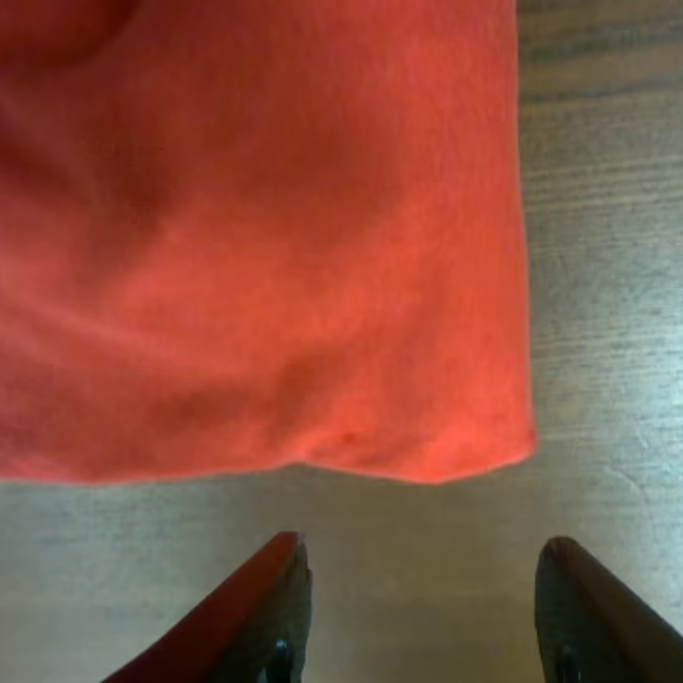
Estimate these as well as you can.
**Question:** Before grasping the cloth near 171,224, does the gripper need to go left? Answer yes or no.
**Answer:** yes

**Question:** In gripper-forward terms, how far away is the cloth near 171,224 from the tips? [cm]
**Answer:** 6.9 centimeters

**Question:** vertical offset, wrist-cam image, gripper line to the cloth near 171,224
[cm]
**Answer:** up: 3.6 centimeters

